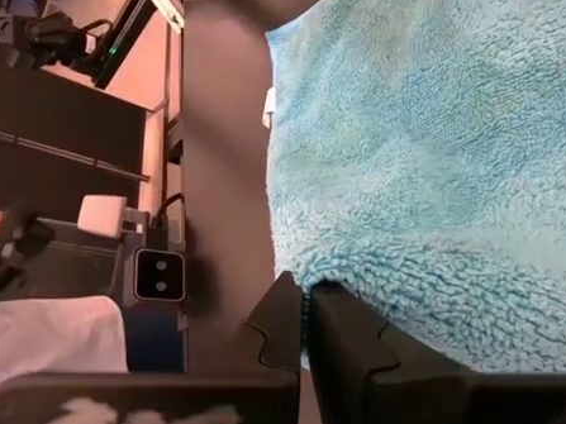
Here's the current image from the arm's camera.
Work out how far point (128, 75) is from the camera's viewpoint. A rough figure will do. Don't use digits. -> Two hundred eighty-one centimetres.
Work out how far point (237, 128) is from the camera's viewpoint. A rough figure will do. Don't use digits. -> Thirty-five centimetres.
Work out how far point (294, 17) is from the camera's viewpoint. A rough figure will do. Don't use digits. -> Thirty-two centimetres.
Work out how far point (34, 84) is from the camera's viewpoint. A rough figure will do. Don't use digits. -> Two hundred twenty-six centimetres.
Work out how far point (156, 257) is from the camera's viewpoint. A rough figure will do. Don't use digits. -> Thirty-four centimetres.
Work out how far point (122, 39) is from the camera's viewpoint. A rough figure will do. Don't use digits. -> Sixty-two centimetres.
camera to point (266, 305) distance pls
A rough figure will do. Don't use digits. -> Eight centimetres.
